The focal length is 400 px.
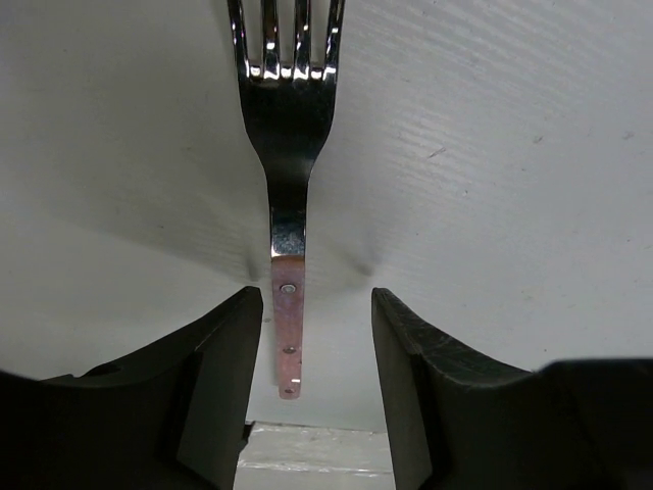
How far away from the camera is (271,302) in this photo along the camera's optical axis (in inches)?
6.42

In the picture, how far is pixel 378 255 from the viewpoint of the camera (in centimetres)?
14.6

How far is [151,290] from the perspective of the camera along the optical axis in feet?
0.503

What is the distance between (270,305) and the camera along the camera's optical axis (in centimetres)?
16.5

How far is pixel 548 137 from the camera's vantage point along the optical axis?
0.112 m

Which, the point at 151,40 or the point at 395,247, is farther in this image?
the point at 395,247

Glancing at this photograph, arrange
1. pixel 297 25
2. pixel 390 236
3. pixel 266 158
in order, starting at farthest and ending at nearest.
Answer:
pixel 390 236 → pixel 266 158 → pixel 297 25

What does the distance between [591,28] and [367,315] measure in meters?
0.124

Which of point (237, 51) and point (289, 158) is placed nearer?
point (237, 51)

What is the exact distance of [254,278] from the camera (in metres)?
0.151

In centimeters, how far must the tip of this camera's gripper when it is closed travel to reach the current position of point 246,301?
3.1

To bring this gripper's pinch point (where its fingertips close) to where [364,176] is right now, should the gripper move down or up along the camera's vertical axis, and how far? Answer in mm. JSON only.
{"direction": "up", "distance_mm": 38}

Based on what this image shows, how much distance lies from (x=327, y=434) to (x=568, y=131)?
9.83 inches

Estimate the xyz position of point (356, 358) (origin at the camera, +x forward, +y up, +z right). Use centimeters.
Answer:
(20.4, -5.5, 1.4)

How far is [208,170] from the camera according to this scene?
4.48 inches

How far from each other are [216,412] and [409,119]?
0.088 m

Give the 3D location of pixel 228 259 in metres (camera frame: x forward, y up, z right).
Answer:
(0.142, -0.003, -0.036)

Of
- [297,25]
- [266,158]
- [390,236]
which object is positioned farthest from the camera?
[390,236]

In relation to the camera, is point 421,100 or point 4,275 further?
point 4,275

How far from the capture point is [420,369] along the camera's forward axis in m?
0.073

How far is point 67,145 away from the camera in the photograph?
105mm

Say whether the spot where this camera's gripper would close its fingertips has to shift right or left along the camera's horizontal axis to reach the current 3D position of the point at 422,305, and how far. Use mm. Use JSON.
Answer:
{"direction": "right", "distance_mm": 46}

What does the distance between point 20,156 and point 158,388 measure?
86 millimetres

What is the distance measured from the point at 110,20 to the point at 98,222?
0.064 meters

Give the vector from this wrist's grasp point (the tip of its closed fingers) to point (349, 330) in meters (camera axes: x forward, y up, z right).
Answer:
(0.034, -0.020, 0.015)

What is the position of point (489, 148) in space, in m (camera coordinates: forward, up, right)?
(0.114, 0.029, 0.046)

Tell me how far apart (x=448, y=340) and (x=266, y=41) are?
7.8 centimetres
